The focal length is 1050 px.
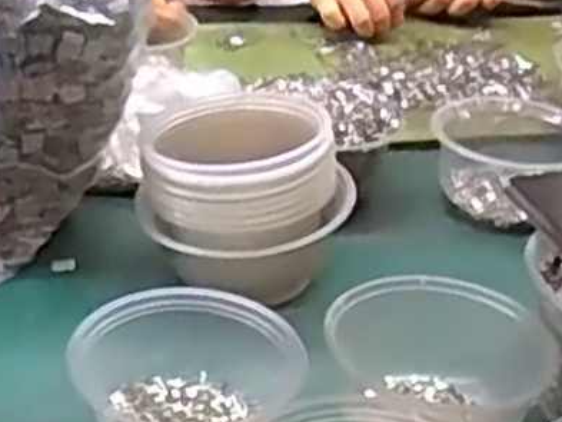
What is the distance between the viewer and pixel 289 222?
627mm

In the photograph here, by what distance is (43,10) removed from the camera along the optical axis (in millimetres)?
577

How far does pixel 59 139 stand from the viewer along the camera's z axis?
2.126ft

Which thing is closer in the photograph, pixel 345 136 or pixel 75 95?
pixel 75 95

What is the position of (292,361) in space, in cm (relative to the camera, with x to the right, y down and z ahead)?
(0.6, 7.6, 53.0)

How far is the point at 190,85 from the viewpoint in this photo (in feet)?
2.597

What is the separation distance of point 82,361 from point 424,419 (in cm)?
16.3

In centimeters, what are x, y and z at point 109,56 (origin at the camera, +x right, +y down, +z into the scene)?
(-10.2, -9.2, 62.0)

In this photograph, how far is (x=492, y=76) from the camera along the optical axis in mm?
941

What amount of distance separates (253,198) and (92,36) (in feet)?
0.436

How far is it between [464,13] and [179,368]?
0.631m

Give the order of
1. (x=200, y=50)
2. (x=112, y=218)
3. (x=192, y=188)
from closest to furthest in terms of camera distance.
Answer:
(x=192, y=188), (x=112, y=218), (x=200, y=50)

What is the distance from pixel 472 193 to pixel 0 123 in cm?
34.7

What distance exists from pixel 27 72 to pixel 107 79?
0.171 ft

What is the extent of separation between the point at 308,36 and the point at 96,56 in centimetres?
44.4

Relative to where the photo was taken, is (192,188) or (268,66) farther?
(268,66)

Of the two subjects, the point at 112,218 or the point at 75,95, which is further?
the point at 112,218

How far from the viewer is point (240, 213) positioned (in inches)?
24.48

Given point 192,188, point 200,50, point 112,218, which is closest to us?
point 192,188

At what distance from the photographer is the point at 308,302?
0.663m

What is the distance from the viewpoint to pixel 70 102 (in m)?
0.634

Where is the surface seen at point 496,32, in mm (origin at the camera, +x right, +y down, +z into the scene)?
(211, -175, 1065)

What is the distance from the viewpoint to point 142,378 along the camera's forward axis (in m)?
0.558
